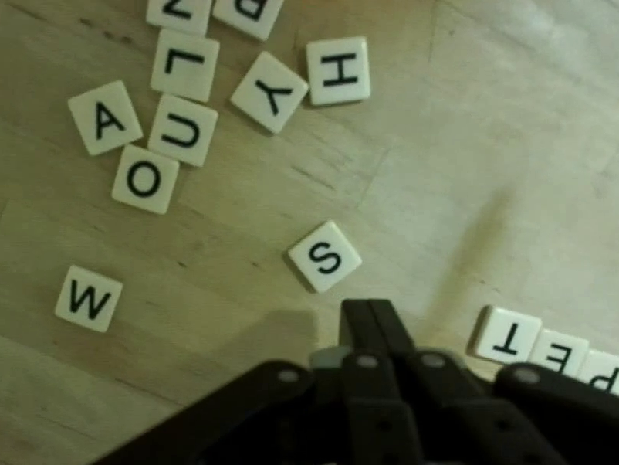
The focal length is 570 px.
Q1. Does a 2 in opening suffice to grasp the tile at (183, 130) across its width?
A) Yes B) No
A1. A

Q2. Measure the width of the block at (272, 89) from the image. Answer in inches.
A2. 0.7 in

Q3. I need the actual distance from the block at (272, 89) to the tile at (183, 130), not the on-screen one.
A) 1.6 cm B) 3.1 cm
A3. B

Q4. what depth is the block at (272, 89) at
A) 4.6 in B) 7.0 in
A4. B

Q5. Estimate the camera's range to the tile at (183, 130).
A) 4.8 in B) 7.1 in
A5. B

